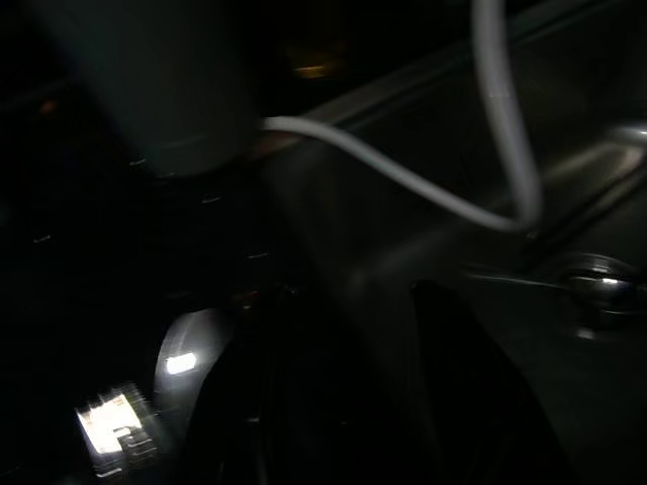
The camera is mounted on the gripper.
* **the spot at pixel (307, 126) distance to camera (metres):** 0.326
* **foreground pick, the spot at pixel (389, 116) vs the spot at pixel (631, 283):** spot at pixel (389, 116)
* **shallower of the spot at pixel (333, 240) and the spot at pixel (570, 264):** spot at pixel (333, 240)
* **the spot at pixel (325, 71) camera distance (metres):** 0.352
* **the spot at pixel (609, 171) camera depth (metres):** 0.482
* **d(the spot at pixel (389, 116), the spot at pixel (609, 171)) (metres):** 0.306
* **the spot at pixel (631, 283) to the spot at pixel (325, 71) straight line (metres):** 0.361
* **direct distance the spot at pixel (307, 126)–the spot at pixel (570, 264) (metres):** 0.313
